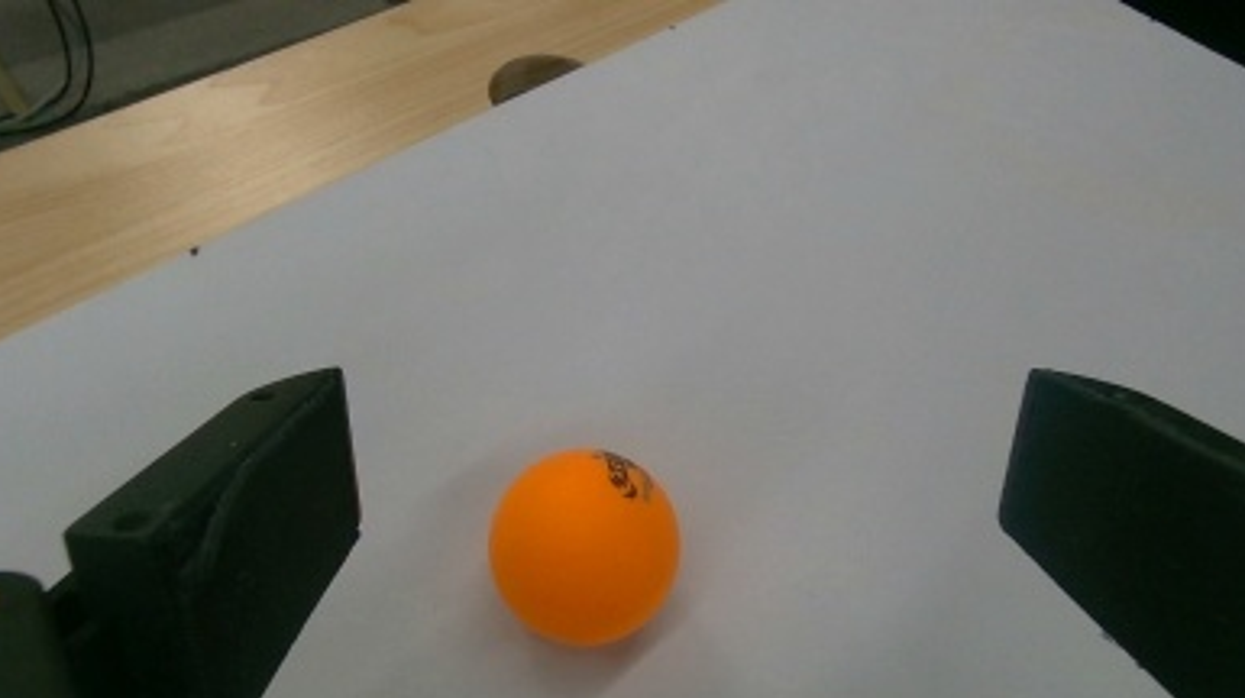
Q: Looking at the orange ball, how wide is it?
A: 3.9cm.
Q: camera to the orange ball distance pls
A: 13.6cm.
